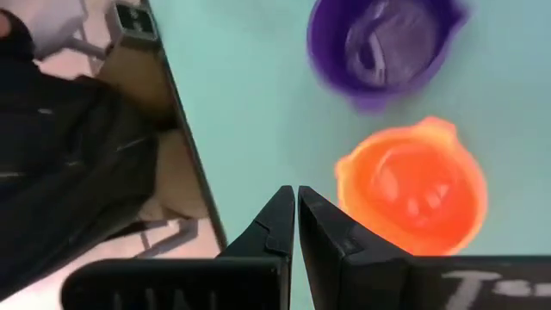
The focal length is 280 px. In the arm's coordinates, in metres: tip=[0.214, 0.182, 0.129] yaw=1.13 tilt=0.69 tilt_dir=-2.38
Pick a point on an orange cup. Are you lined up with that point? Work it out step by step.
Orange cup: at (411, 183)
Where the gripper would land if it went straight down: (388, 161)
Gap right in the picture ≈ 0.016 m
Gap up in the picture ≈ -0.015 m
Picture right, in the arm's axes = (cos(yaw), sin(yaw)) = (cos(1.13), sin(1.13)) = (0.427, 0.904)
Picture up, in the arm's axes = (-sin(yaw), cos(yaw)) = (-0.904, 0.427)
Move = gap right × picture right + gap up × picture up = 0.016 × (0.427, 0.904) + (-0.015) × (-0.904, 0.427) = (0.020, 0.008) m
Goal = tip + move = (0.214, 0.182) + (0.020, 0.008) = (0.234, 0.190) m
Distance to move = √(0.020² + 0.008²) = 0.022 m
Lined up (within 0.02 m)? 0.022 ≥ 0.02, so no
